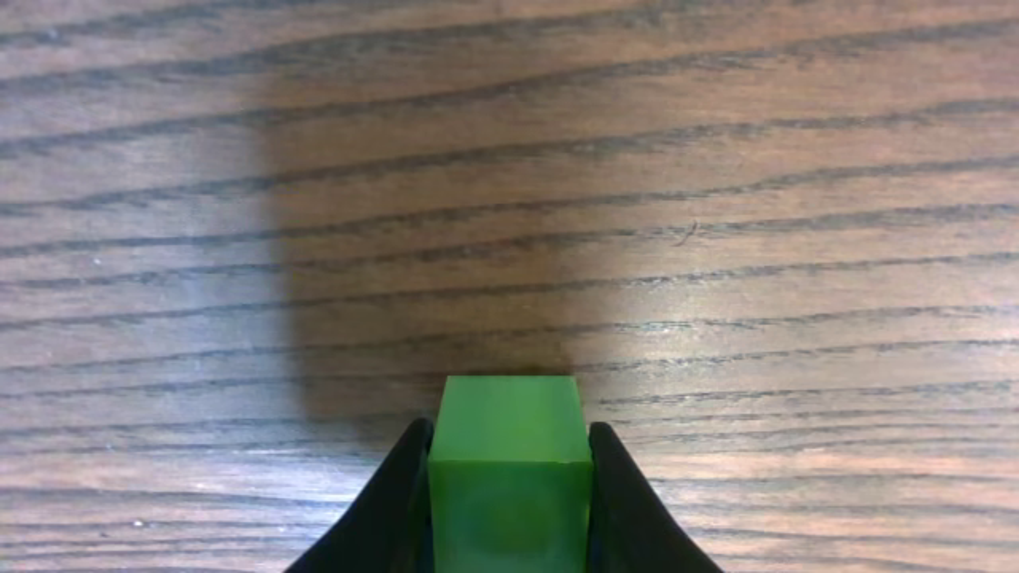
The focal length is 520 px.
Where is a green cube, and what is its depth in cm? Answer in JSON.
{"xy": [511, 468], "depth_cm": 8.0}
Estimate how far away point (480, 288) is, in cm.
10.5
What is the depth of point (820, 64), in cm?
9.3
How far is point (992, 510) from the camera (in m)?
0.123
